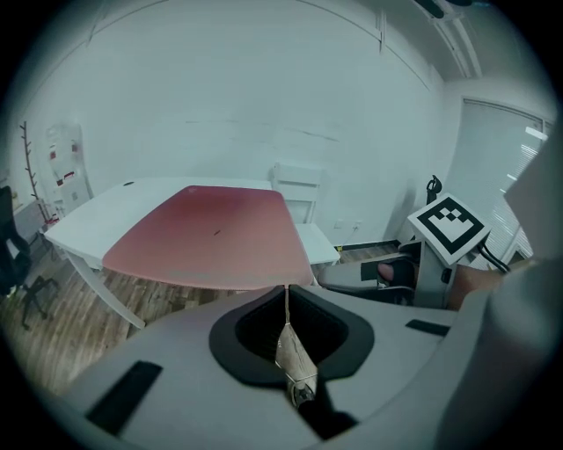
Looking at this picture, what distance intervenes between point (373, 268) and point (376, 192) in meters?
1.367

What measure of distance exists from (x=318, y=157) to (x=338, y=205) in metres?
0.457

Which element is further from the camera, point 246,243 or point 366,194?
point 366,194

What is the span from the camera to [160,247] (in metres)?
0.194

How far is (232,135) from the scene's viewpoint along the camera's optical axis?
685 mm

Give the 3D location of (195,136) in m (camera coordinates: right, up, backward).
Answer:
(-0.530, 0.523, -0.628)

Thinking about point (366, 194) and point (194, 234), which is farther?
point (366, 194)

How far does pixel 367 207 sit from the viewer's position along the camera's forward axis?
1.211m

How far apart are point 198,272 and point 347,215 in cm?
128.0

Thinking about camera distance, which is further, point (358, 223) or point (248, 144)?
point (358, 223)

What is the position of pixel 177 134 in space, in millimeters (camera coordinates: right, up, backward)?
(-646, 538, -585)

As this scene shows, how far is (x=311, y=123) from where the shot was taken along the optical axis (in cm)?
74.0

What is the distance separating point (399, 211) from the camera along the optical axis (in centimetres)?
137.1

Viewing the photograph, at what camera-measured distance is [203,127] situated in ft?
2.019

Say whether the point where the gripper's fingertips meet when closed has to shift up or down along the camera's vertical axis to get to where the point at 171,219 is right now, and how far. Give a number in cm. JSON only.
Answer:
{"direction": "up", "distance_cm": 6.3}

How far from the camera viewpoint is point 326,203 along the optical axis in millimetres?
1081

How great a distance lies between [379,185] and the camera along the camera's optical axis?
110.3 cm

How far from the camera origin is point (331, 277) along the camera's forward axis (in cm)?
15.3

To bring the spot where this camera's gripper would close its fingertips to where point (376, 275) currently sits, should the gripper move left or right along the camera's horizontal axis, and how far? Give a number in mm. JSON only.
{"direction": "right", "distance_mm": 83}

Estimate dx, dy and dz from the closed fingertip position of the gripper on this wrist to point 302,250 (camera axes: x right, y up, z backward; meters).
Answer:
(0.027, 0.002, -0.137)

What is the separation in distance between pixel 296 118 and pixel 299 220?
2.455ft

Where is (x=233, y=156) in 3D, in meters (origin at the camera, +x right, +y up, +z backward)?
(-0.314, 0.418, -0.752)

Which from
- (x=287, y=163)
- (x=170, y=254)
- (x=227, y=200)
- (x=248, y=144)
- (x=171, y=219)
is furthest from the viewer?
(x=287, y=163)

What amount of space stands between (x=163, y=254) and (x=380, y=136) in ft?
4.810

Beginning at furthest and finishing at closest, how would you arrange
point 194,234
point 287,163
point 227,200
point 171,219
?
point 287,163
point 227,200
point 171,219
point 194,234

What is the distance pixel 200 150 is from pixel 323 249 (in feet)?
3.247

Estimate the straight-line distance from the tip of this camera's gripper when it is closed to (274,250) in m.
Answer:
0.128
